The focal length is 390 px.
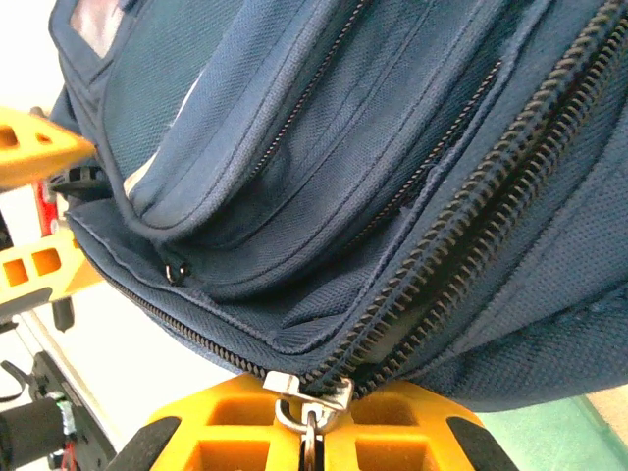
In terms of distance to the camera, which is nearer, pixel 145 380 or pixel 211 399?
pixel 211 399

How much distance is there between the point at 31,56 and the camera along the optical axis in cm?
53.5

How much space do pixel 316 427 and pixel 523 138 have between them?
0.066m

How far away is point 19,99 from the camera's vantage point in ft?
1.778

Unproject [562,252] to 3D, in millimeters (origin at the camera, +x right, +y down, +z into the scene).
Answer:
(56, 4, 86)

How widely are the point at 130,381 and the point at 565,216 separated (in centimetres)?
41.3

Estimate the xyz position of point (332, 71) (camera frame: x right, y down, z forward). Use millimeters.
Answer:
(6, -49, 117)

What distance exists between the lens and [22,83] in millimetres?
539

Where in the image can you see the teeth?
(471, 245)

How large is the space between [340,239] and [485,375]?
0.053 metres

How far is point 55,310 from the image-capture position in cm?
45.7

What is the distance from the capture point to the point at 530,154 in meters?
0.076

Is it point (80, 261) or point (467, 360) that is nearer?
point (467, 360)

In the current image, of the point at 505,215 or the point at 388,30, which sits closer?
the point at 505,215

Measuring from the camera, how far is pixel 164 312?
104mm

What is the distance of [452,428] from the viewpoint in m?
0.060

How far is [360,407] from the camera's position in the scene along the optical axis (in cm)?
7.3
